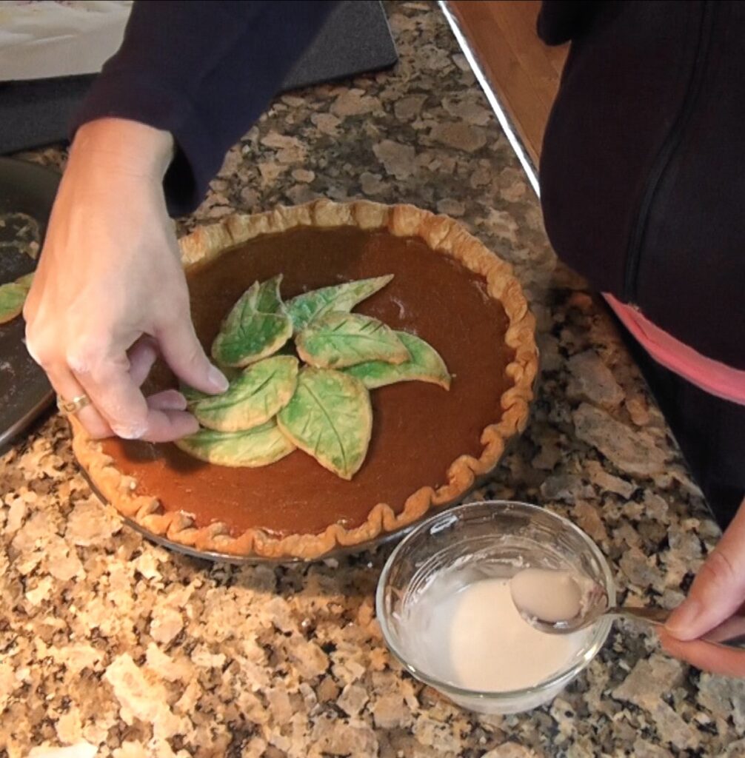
Which of the two, the small clear bowl at pixel column 487, row 558 or pixel column 56, row 57, is further from the camera? Answer in JSON. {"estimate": "pixel column 56, row 57"}
How long would a straight line from the pie crust at pixel column 381, row 514 to pixel column 336, row 495 be? Give it in centimeters. Answer in JSON. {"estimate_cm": 3.0}
Is the pie crust at pixel column 381, row 514 less than 100 cm from the camera? Answer in JSON. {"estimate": true}
